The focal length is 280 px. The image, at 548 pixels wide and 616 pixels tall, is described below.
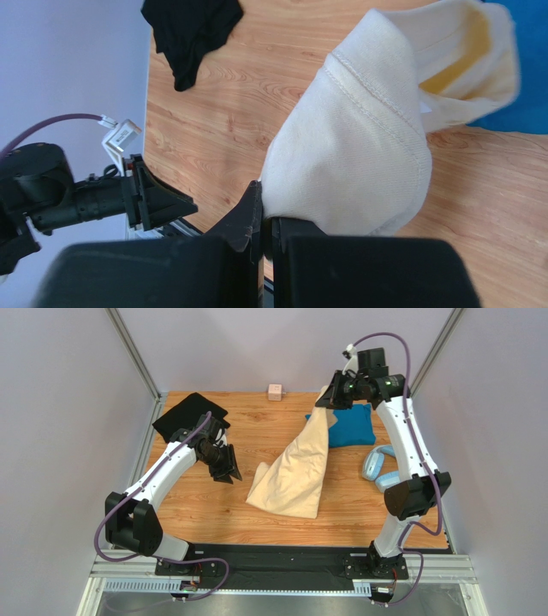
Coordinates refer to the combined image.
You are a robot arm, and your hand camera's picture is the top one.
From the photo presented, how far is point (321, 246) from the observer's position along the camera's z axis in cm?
3.4

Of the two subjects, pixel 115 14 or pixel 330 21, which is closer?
pixel 330 21

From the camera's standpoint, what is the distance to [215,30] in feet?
1.832

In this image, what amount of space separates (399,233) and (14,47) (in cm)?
82.6

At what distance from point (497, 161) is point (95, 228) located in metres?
0.985

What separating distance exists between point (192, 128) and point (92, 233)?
0.509 metres

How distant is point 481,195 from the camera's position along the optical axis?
341mm

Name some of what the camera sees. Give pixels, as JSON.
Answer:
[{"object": "cream-yellow t-shirt", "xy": [360, 160]}]

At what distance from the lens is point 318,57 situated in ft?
1.465

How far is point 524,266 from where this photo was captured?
32.5 cm

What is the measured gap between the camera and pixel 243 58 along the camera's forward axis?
0.540 metres

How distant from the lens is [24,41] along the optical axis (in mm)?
588

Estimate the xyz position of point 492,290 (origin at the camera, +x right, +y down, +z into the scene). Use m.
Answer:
(0.282, 0.174, 0.346)

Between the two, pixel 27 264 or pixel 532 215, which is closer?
pixel 532 215

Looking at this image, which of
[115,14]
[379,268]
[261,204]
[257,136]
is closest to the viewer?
[379,268]

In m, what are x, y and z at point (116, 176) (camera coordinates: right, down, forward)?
(-0.226, 0.035, 0.404)

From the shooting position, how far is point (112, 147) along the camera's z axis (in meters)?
0.375

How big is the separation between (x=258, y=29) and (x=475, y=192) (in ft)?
1.409
